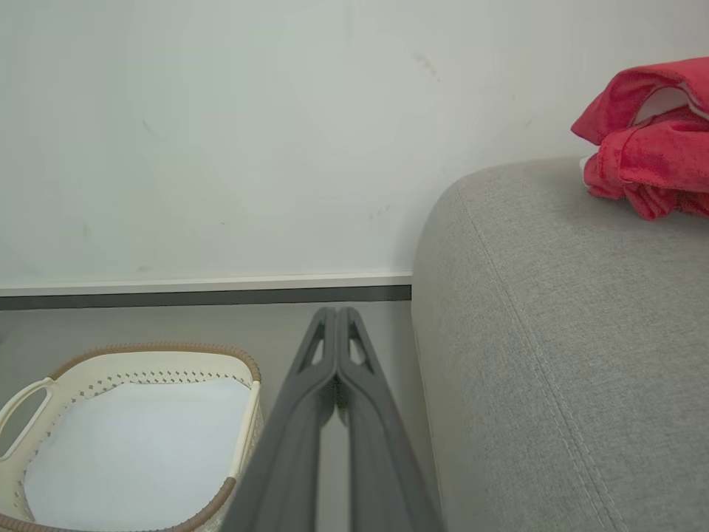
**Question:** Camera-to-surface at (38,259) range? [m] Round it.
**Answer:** 0.72 meters

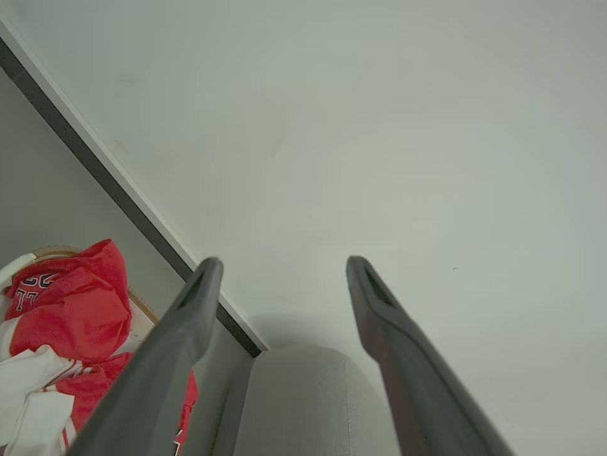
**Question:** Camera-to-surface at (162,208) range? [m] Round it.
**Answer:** 0.64 meters

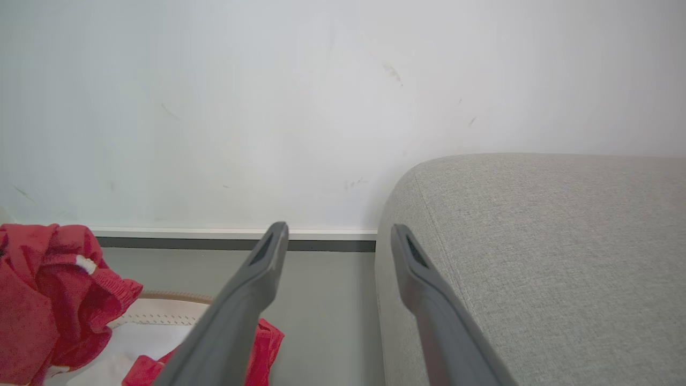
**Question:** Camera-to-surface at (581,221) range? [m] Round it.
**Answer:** 0.23 meters

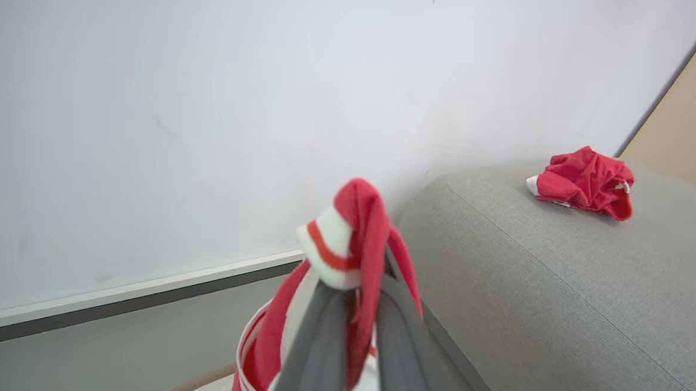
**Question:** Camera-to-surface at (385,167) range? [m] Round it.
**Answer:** 0.66 meters

